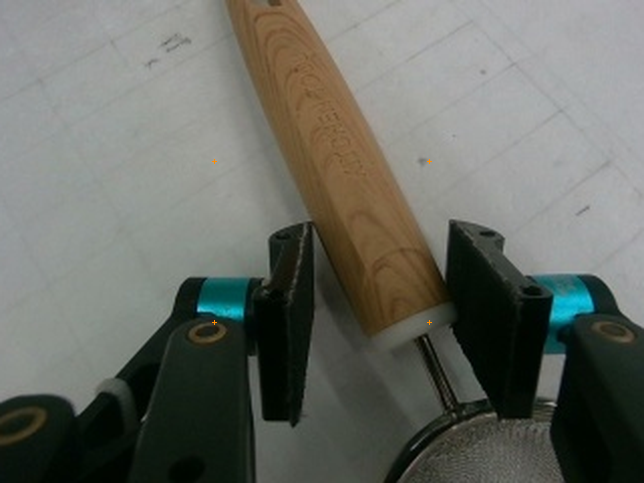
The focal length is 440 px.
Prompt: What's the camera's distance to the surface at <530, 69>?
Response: 12.8 cm.

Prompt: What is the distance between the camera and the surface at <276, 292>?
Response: 7.0 cm.

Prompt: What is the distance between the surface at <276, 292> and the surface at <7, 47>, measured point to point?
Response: 13.2 cm.

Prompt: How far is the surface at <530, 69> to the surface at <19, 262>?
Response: 15.4 cm.

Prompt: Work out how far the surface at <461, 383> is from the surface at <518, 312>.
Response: 4.5 cm.

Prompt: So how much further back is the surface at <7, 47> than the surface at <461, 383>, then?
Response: 3.3 cm.

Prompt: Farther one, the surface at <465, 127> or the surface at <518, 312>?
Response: The surface at <465, 127>.

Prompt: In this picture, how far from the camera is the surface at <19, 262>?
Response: 11.7 cm.

